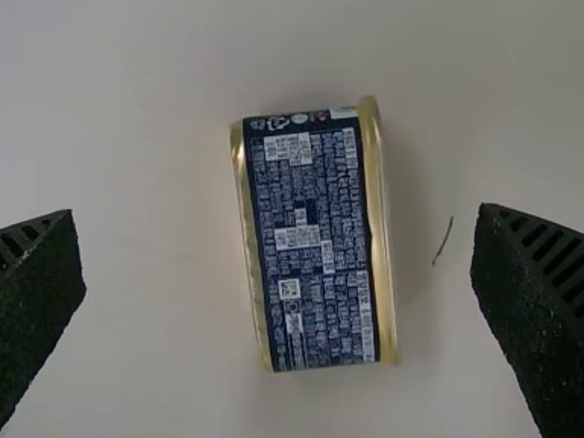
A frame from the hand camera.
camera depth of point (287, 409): 26.7 centimeters
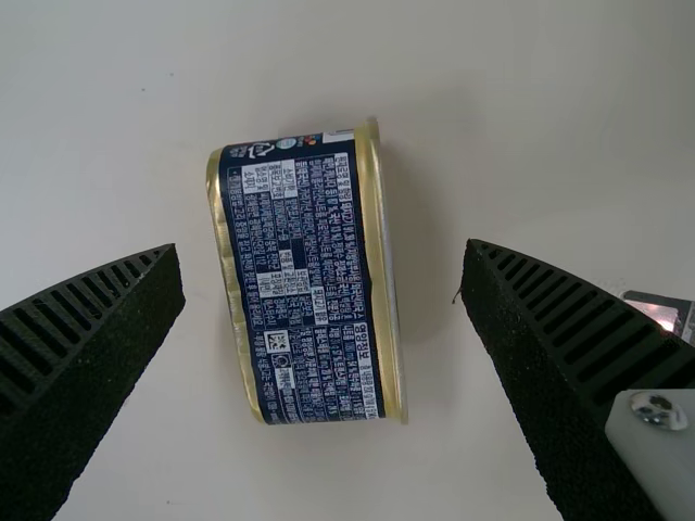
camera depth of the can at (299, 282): 12.3 centimeters
